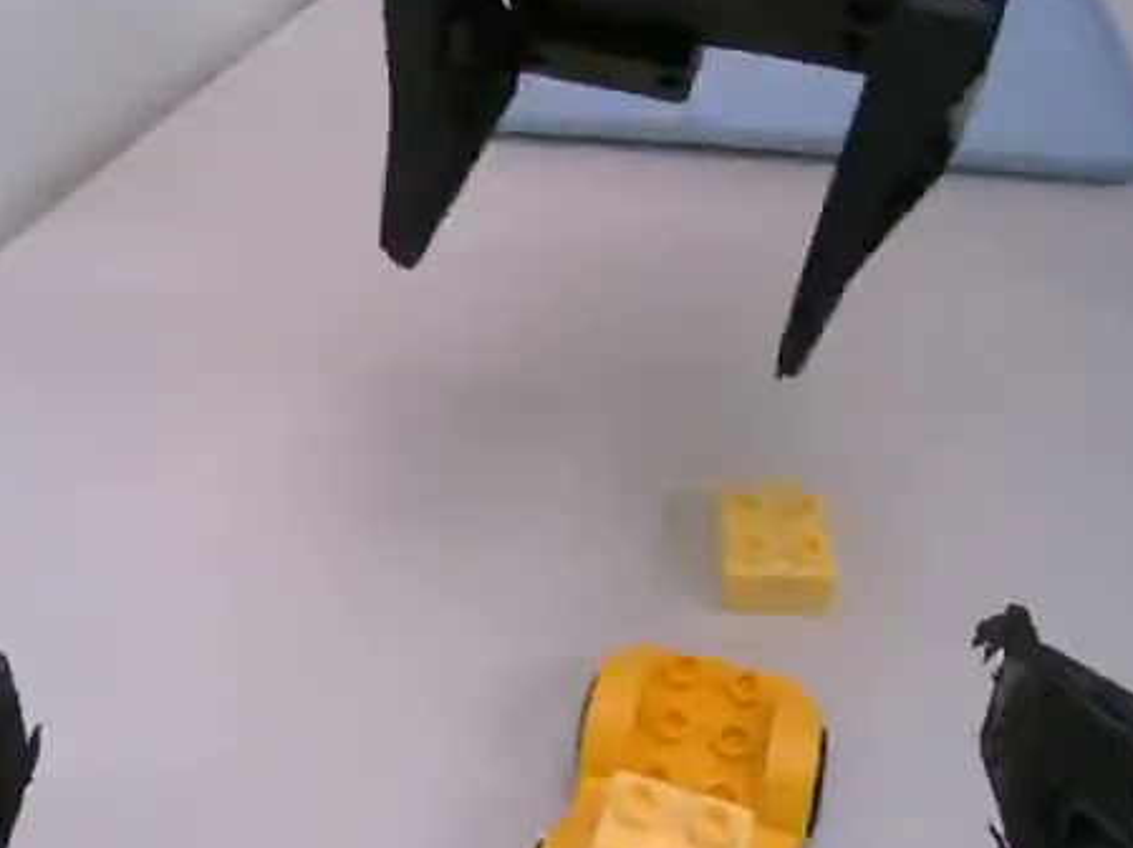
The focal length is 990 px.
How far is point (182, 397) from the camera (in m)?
0.40
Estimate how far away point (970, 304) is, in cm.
40.8
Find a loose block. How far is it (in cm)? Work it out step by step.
Pixel: (780, 551)
Endpoints: (772, 482), (780, 613)
Size in the image = sqrt((780 - 772)**2 + (613 - 482)**2) = 131 px
Physical size ~ 4.1 cm
Distance from the camera = focal length * physical size / size in the image = 990 * 4.1 / 131 = 31.0 cm
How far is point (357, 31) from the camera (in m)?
0.71
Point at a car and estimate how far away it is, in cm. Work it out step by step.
Pixel: (705, 720)
Endpoints: (571, 790), (813, 828)
Size in the image = sqrt((813 - 571)**2 + (828 - 790)**2) = 245 px
Physical size ~ 5.6 cm
Distance from the camera = focal length * physical size / size in the image = 990 * 5.6 / 245 = 22.6 cm
